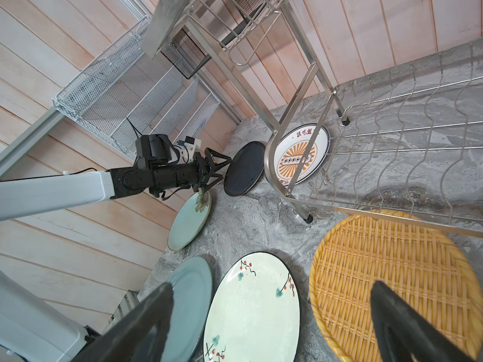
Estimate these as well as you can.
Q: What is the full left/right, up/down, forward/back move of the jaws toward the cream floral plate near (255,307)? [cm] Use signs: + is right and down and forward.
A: (-2.2, +24.3, +14.8)
